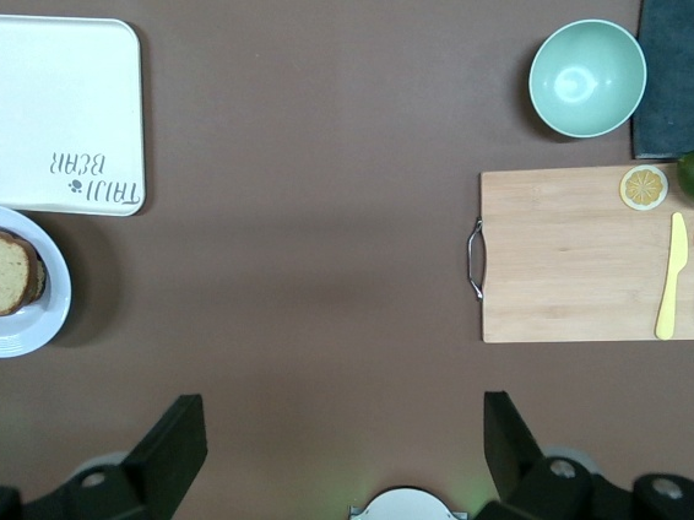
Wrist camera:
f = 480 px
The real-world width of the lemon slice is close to 6.0 centimetres.
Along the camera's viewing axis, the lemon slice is 60.3 centimetres out.
